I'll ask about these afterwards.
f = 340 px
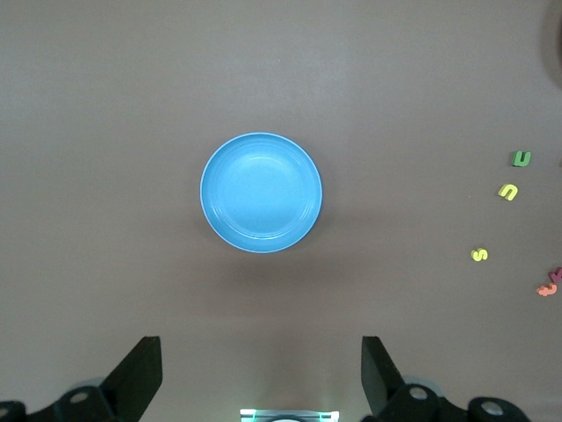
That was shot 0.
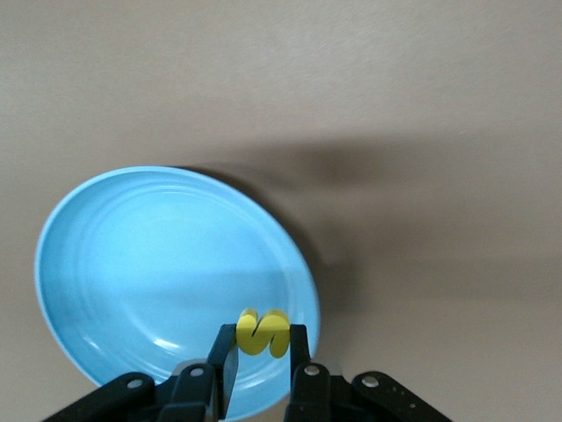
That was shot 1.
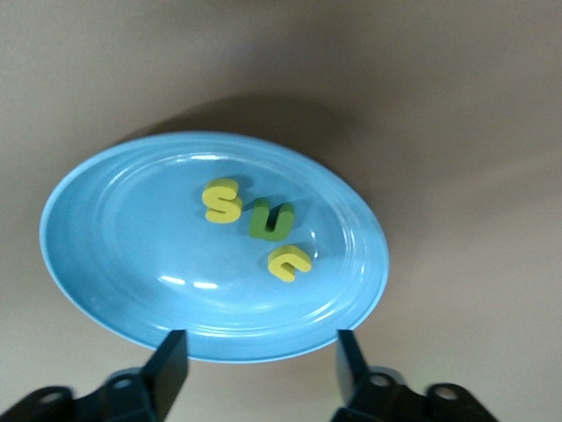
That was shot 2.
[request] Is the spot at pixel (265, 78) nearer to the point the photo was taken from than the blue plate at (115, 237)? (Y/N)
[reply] Y
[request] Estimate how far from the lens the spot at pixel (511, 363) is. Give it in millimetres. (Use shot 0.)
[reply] 640
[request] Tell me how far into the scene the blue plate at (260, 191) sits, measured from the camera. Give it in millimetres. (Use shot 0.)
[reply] 563
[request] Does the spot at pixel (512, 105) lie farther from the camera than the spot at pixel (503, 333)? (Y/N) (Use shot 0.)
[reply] N
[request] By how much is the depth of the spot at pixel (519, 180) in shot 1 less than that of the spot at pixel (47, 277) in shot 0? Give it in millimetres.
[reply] 414
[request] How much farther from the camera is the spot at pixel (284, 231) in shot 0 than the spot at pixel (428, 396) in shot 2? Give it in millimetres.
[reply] 470
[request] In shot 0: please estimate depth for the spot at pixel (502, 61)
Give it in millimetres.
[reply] 522
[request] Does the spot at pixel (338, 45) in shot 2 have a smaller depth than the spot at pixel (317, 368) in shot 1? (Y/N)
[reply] N
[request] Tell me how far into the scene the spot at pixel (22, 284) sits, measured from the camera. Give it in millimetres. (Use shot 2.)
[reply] 235
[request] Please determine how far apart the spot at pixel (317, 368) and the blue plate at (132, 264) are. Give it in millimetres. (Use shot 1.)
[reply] 168
